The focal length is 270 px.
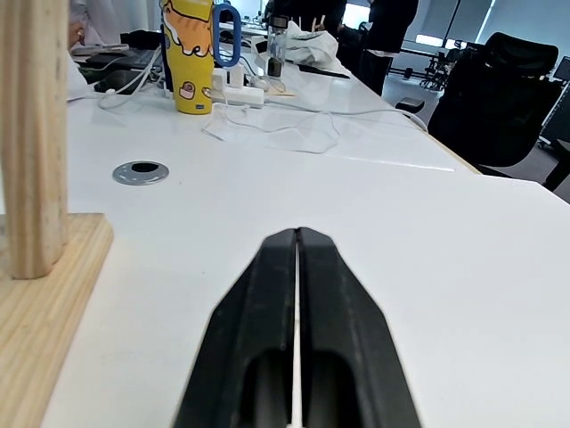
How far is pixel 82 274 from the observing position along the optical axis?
0.580 ft

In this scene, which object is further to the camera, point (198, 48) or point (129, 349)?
point (198, 48)

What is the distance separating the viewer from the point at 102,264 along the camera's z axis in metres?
0.207

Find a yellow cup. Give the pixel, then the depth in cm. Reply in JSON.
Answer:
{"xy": [191, 56], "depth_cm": 47.5}

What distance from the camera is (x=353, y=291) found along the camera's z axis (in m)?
0.067

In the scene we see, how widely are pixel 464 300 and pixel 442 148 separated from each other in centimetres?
44.6

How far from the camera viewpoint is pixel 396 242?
0.926 ft

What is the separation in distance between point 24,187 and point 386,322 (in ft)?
0.602

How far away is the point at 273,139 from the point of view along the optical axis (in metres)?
0.481

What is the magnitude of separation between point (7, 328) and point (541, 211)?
0.575m

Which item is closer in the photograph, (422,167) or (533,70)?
(422,167)

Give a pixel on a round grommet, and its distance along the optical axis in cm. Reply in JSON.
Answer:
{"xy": [141, 173], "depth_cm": 32.3}

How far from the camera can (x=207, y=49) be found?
19.09 inches

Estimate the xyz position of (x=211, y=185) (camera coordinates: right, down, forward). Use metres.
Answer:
(-0.094, -0.050, 0.327)

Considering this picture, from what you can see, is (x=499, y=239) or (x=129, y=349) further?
(x=499, y=239)

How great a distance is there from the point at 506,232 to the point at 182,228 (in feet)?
1.222

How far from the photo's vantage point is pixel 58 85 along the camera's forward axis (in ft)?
0.440

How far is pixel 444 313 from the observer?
215 mm

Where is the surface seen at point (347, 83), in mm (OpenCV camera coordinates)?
(242, -591, 1121)
